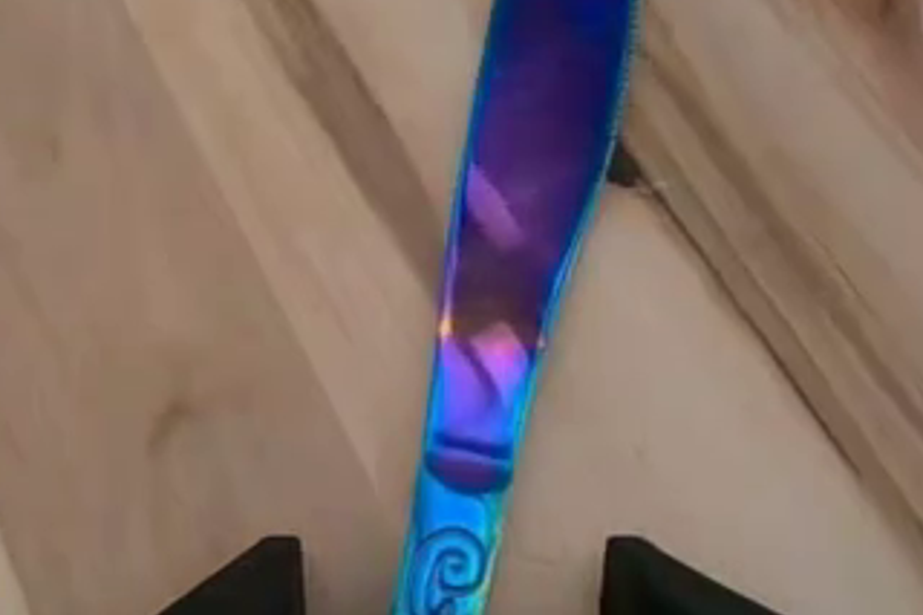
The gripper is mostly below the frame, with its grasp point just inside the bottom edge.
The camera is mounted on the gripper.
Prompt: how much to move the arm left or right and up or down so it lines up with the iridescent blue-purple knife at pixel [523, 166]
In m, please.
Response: 0.009m right, then 0.044m up.

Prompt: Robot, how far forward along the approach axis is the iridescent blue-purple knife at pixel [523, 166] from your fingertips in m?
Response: Approximately 0.030m.

